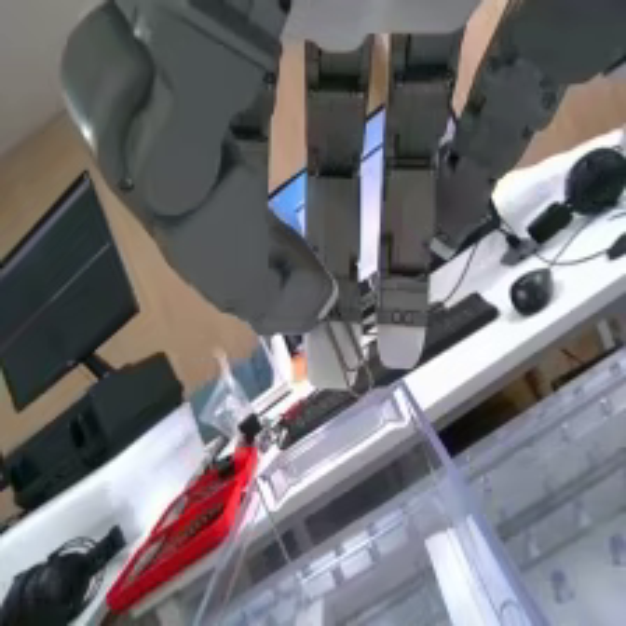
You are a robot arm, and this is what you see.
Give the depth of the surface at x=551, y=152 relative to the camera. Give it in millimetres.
2347mm
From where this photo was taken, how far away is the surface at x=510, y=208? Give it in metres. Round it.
0.92m
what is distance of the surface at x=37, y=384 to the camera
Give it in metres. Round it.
1.13m
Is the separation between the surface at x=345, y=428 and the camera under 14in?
yep
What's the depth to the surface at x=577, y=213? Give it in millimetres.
847mm
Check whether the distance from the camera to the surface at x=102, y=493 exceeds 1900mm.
nope
